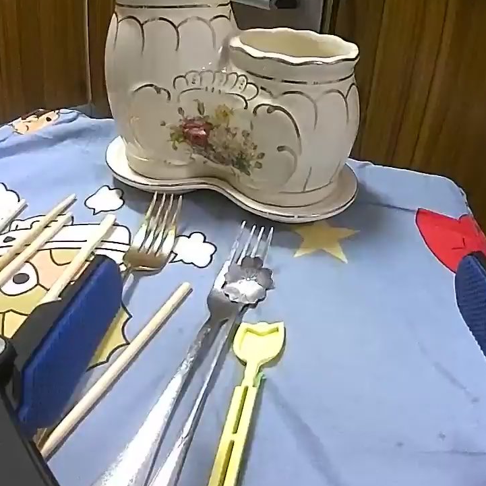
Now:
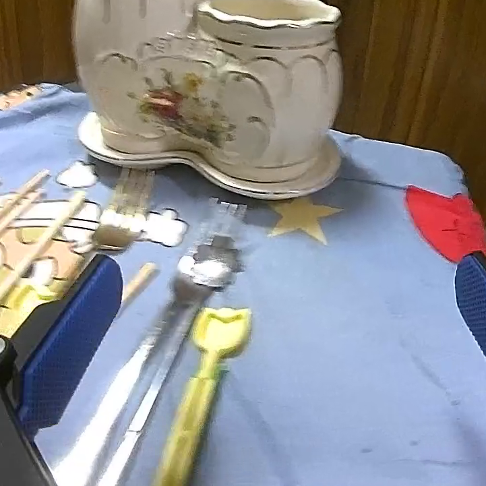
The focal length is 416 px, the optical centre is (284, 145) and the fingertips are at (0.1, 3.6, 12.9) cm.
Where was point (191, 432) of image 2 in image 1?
[238, 436]
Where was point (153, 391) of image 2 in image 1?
[197, 400]
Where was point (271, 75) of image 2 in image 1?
[300, 108]
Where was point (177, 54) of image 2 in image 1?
[210, 87]
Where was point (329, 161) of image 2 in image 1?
[346, 186]
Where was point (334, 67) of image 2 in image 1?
[353, 99]
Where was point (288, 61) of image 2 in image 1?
[314, 95]
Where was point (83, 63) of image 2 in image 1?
[114, 91]
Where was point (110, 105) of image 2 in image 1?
[141, 133]
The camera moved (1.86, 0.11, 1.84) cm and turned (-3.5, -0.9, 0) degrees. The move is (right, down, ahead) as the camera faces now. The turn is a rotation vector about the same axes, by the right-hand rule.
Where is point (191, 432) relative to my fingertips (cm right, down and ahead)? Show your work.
Same point in image 1: (238, 436)
Lens distortion: too large to triangulate
Depth by eye ≈ 12.6 cm
Right of the camera ≈ -3.5 cm
Down from the camera ≈ 10.8 cm
Offset = (right, down, depth) − fingertips = (-3.5, 10.8, 12.6) − (0.1, 3.6, 12.9) = (-3.6, 7.2, -0.3) cm
Is that point where the fingertips would close? no
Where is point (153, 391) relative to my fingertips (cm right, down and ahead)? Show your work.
Same point in image 1: (197, 400)
Lens distortion: too large to triangulate
Depth by eye ≈ 14.4 cm
Right of the camera ≈ -5.4 cm
Down from the camera ≈ 10.2 cm
Offset = (right, down, depth) − fingertips = (-5.4, 10.2, 14.4) − (0.1, 3.6, 12.9) = (-5.5, 6.6, 1.5) cm
Is that point where the fingertips would close? no
